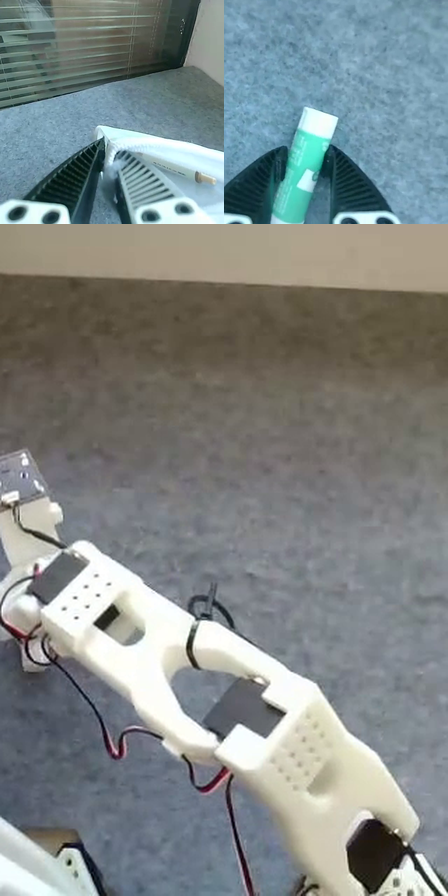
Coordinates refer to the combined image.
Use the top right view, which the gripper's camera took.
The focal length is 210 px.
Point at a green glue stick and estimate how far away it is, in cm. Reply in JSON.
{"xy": [312, 135], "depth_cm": 10.9}
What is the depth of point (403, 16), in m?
0.116
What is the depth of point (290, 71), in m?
0.128
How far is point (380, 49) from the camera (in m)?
0.118
